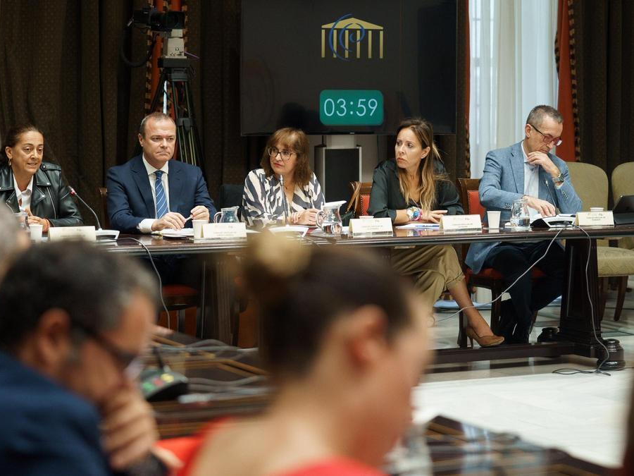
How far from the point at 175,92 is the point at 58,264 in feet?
30.3

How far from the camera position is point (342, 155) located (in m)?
12.4

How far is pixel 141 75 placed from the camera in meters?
11.7

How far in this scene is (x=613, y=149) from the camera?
45.6ft

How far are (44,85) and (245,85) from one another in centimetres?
125

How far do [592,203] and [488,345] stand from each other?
3.24 m

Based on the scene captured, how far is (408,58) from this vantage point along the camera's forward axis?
12.4 metres

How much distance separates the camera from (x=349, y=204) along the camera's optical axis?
10973mm

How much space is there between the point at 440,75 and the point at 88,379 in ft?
35.6

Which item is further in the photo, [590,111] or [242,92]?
[590,111]

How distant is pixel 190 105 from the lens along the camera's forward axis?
36.7 ft

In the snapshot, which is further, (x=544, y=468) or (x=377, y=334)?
(x=544, y=468)

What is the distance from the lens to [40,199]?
883cm

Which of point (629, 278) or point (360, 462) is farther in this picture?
point (629, 278)

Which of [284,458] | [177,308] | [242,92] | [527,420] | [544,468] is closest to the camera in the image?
[284,458]

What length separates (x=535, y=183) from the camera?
9.89 m

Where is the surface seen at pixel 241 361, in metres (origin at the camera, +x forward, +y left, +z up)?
(3.53, 0.14, -0.23)

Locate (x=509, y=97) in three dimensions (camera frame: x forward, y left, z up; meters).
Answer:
(13.65, -1.37, 1.00)

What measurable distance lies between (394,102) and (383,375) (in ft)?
35.6

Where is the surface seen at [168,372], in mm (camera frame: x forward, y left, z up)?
(3020, 234, -213)

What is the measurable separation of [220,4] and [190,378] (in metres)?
9.03

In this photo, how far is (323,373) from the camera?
61.2 inches

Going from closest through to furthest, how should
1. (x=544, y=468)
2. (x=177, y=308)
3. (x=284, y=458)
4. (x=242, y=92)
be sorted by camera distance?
(x=284, y=458) < (x=544, y=468) < (x=177, y=308) < (x=242, y=92)
